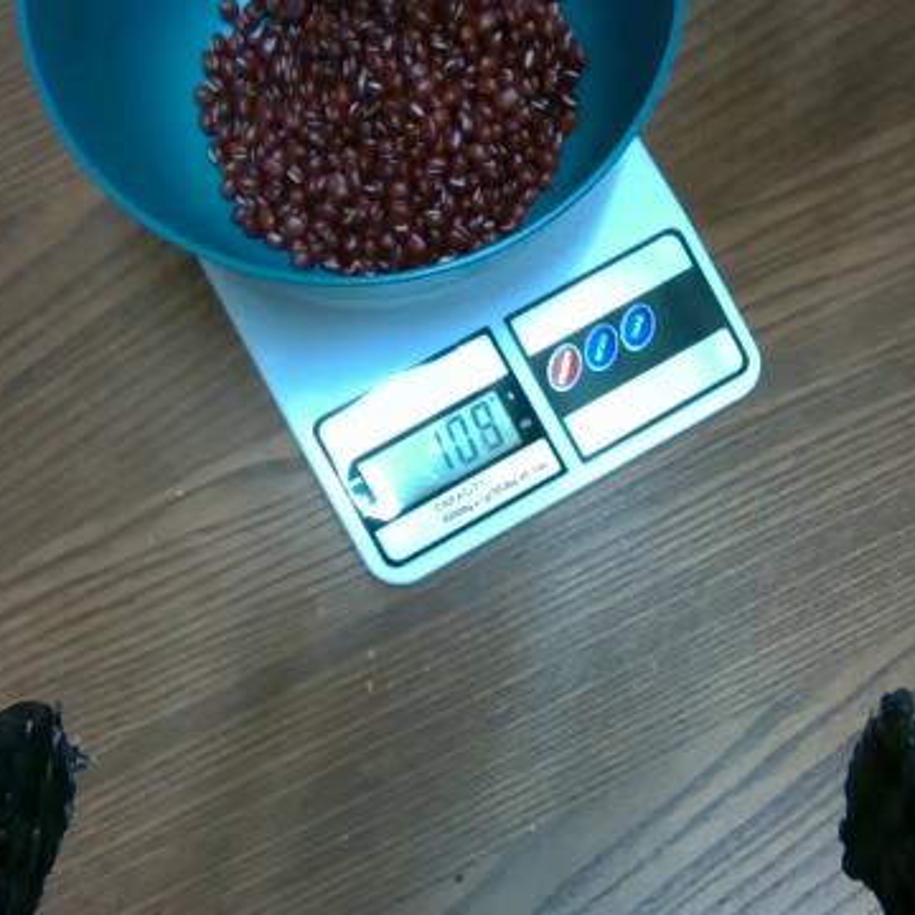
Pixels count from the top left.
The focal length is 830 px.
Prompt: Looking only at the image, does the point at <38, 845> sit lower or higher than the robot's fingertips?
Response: Lower

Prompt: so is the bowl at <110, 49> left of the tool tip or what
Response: Yes

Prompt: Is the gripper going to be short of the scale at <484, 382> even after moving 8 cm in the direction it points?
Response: Yes

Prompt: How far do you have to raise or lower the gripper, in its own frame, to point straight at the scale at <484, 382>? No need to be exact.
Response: Down: 3 cm

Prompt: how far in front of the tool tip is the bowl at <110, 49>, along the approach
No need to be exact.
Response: About 19 cm

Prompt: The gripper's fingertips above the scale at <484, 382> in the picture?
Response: No

